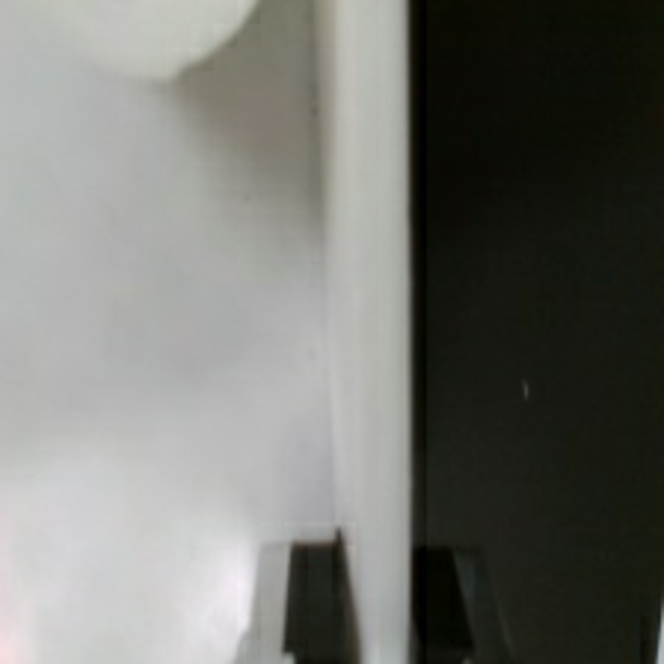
The camera is separated from the surface at x=582, y=369 by 4.1 in.
Seen from the camera, the surface at x=490, y=176 lies at a depth of 3.6 in.
The depth at the surface at x=582, y=241 is 3.9 in.
The surface at x=529, y=111 lies at roughly 3.6 in from the camera.
As far as I can tell, the surface at x=582, y=134 is 3.7 in from the camera.
The surface at x=629, y=271 sits 4.0 in from the camera.
The surface at x=603, y=134 has a depth from the camera of 3.7 in.
The distance from the surface at x=603, y=134 to the surface at x=529, y=111 is 0.7 in.
